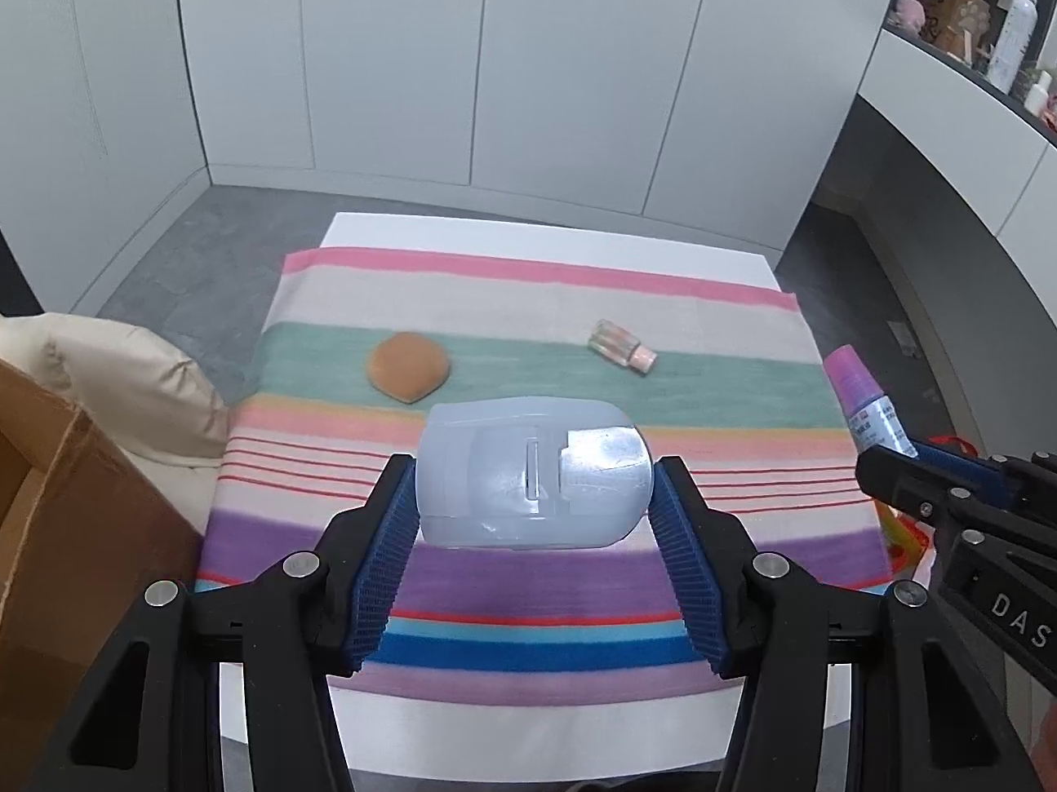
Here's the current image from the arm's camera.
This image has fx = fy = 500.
Quick check: width of the brown sponge near (406,367), in cm? Tell me briefly.
Looks like 6.7 cm.
What's the depth to the brown sponge near (406,367), in cm? Tell me briefly.
I'd estimate 40.2 cm.
Which has the larger distance to the camera, the pale blue plastic case near (533,471) or the striped cloth near (535,572)? Tell me briefly.
I'd go with the striped cloth.
What is the depth value of the cream jacket near (126,384), in cm? Tell me briefly.
31.4 cm, roughly.
Could you estimate how far the pink cap near (643,360) is from the camera, in cm? Tell me briefly.
Its depth is about 43.1 cm.
